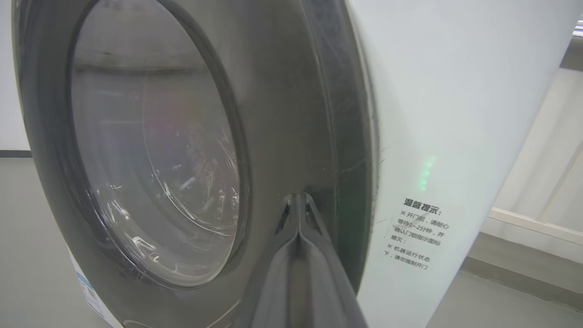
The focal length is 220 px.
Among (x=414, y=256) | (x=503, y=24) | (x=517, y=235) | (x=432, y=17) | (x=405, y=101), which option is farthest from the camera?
(x=517, y=235)

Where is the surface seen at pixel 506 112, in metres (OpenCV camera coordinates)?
(0.123, -0.040, 0.123)

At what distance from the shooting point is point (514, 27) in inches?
4.33

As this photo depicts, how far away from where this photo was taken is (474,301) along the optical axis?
0.674 m

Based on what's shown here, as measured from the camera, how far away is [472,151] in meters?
0.141

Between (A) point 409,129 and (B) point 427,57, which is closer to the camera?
(B) point 427,57

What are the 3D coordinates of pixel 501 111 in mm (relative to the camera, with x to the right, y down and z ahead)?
(121, -41, 124)

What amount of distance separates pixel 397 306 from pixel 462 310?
655mm

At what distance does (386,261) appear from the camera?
202 mm

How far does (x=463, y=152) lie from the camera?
146 millimetres

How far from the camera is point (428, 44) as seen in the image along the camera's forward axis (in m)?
0.141

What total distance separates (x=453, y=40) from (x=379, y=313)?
0.226 m

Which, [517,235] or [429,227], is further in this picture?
[517,235]

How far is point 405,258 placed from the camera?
193mm

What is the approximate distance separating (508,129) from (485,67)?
0.125 feet

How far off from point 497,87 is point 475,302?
82.9 cm

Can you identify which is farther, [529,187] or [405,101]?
[529,187]

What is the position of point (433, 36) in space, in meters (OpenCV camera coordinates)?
(0.091, -0.092, 0.137)

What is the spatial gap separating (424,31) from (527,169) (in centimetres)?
117.3

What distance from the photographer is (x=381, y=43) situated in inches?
6.17

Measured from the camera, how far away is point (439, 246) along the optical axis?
17.3cm

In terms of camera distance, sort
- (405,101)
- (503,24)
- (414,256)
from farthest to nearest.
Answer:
(414,256) > (405,101) > (503,24)

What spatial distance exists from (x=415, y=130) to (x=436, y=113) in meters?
0.017
